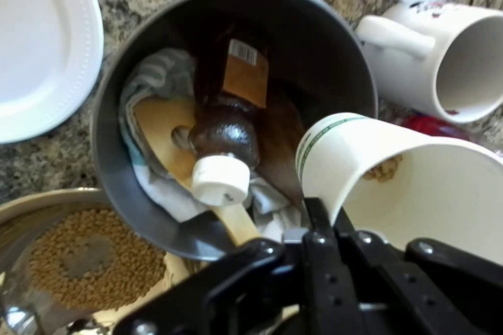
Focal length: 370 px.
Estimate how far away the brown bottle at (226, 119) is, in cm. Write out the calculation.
Real span ≈ 14.0 cm
Opposite edges: (217, 205), (238, 24)
Span in pixels = √((238 - 217)² + (205 - 24)²) = 182 px
Depth = focal length × real span / span in pixels = 370 × 14.0 / 182 = 28.5 cm
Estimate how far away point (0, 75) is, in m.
0.297
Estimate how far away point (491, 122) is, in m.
0.465
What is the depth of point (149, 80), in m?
0.275
